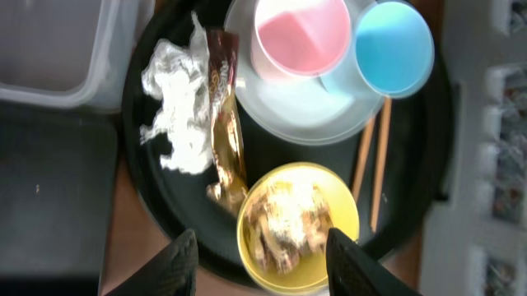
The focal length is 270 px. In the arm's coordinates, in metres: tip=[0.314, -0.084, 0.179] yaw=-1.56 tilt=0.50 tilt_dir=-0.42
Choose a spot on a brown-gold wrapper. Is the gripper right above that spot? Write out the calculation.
Brown-gold wrapper: pixel (227, 191)
Going straight down, the gripper lands at: (225, 183)
Gap right in the image ~ 0.002 m
Gap up in the image ~ -0.009 m
Image right, in the arm's axes = (cos(yaw), sin(yaw)) = (cos(-1.56), sin(-1.56)) = (0.011, -1.000)
Image up, in the arm's axes = (-sin(yaw), cos(yaw)) = (1.000, 0.011)
Move = gap right * image right + gap up * image up = 0.002 * (0.011, -1.000) + (-0.009) * (1.000, 0.011) = (-0.009, -0.002) m
Goal = tip + move = (0.314, -0.084) + (-0.009, -0.002) = (0.305, -0.086) m
Distance to move = sqrt((-0.009)**2 + (-0.002)**2) = 0.009 m
Lined up (within 0.02 m)? 0.009 < 0.02, so yes
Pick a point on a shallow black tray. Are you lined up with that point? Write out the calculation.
Shallow black tray: pixel (182, 209)
Going straight down, the gripper lands at: (225, 183)
Gap right in the image ~ -0.041 m
Gap up in the image ~ -0.030 m
Image right, in the arm's axes = (cos(yaw), sin(yaw)) = (cos(-1.56), sin(-1.56)) = (0.011, -1.000)
Image up, in the arm's axes = (-sin(yaw), cos(yaw)) = (1.000, 0.011)
Move = gap right * image right + gap up * image up = -0.041 * (0.011, -1.000) + (-0.030) * (1.000, 0.011) = (-0.030, 0.041) m
Goal = tip + move = (0.314, -0.084) + (-0.030, 0.041) = (0.284, -0.043) m
Distance to move = sqrt((-0.030)**2 + 0.041**2) = 0.051 m
Lined up (within 0.02 m)? 0.051 >= 0.02, so no
